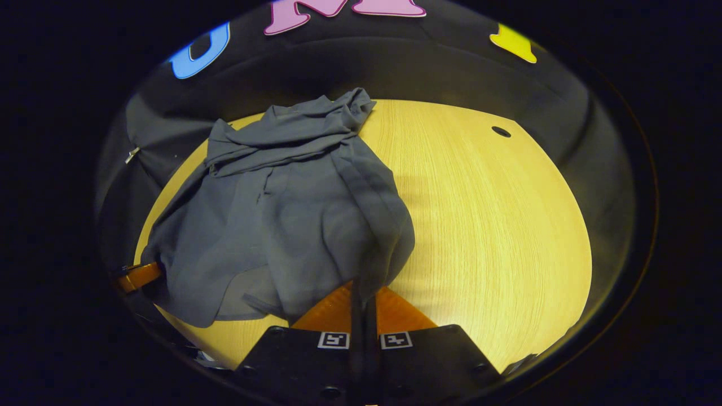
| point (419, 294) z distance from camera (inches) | 6.0 |
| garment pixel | (282, 214) |
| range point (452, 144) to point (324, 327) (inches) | 14.2 |
